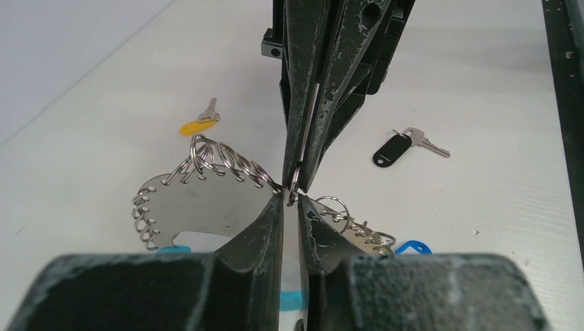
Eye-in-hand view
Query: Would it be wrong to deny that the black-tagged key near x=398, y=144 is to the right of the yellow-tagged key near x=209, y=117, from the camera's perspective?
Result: yes
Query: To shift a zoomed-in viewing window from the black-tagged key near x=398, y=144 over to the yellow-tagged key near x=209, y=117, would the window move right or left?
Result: left
